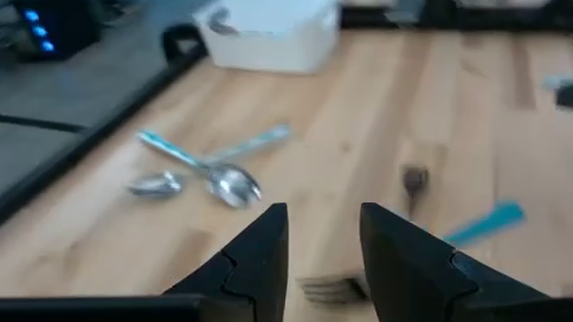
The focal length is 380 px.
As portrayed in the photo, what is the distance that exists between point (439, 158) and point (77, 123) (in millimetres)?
2295

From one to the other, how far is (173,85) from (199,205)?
10.87 inches

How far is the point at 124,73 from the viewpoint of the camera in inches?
105.10

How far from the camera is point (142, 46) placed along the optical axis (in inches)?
119.46

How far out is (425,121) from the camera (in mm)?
432

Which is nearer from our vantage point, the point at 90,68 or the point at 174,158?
the point at 174,158

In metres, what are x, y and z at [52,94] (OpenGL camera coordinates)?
(-1.576, 0.451, -2.568)

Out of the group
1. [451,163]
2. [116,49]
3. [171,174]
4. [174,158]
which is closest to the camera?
[451,163]

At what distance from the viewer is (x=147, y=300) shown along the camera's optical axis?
36 mm

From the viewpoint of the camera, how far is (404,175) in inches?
14.58

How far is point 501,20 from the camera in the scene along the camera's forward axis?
22.49 inches

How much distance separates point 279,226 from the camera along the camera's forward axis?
0.089 m

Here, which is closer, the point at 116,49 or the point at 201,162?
the point at 201,162

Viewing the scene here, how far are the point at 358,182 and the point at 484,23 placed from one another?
1.288ft

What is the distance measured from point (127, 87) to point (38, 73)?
3.086ft

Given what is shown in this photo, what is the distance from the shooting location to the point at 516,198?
329 mm

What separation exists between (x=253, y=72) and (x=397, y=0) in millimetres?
311

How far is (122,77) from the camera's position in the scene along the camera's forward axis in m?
2.622

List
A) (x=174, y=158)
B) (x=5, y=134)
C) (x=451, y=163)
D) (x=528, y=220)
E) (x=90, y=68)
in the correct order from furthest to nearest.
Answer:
(x=90, y=68), (x=5, y=134), (x=174, y=158), (x=451, y=163), (x=528, y=220)

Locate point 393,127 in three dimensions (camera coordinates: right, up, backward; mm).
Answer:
(121, 38, -432)

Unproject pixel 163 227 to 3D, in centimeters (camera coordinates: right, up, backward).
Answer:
(-11.4, -6.2, -36.0)

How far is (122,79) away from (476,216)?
2.686m

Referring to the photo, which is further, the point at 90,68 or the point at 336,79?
the point at 90,68
